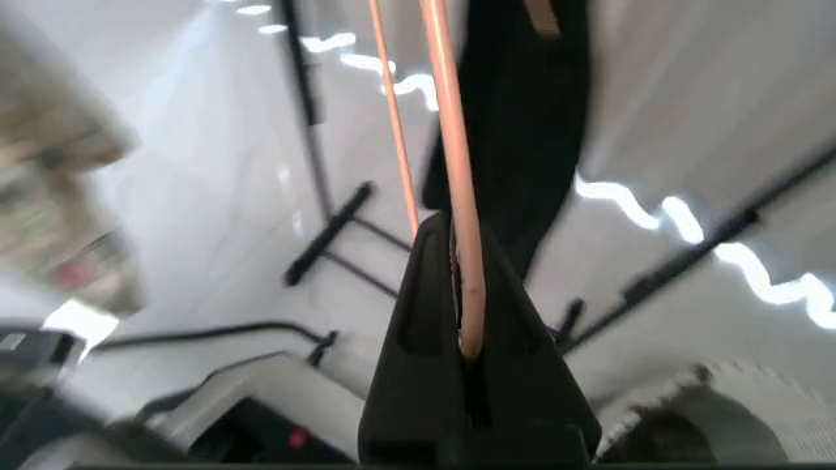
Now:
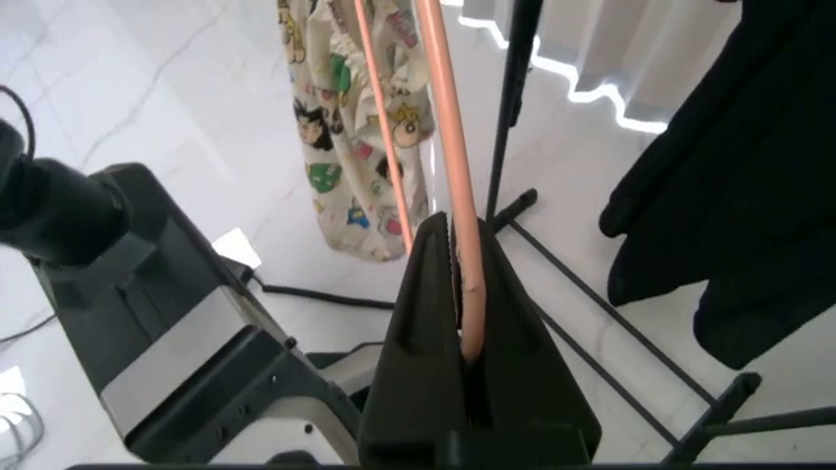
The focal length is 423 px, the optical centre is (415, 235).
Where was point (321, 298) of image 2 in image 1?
[166, 338]
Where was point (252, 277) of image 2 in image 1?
[76, 337]
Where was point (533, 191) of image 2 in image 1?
[369, 182]
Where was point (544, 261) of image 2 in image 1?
[390, 246]
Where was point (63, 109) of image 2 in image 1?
out of view
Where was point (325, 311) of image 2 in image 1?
[174, 351]
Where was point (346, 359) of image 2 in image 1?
[195, 393]
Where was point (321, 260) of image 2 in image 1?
[159, 298]
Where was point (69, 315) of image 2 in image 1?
out of view
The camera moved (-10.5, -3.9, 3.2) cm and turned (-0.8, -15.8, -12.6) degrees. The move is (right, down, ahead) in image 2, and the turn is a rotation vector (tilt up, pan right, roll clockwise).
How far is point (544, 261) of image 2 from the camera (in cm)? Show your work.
Same point in image 1: (390, 246)
Lens distortion: small
Corrected for the turn = (390, 246) rotated by (0.8, 15.8, 12.6) degrees = (506, 247)
Parallax in x = 506 - 544 = -38 px
Pixels from centre = 506 - 415 = 91 px
Depth = (focal length × move right - pixels from centre × move ahead) / parallax = (423 × (-10.5) - 91 × 3.2) / (-38) = (-4441.5 - 291.2) / (-38) = -4732.7 / (-38) = 124.5 cm
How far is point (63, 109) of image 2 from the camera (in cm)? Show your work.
Same point in image 1: out of view, so can't triangulate
Depth by eye ≈ 161.4 cm
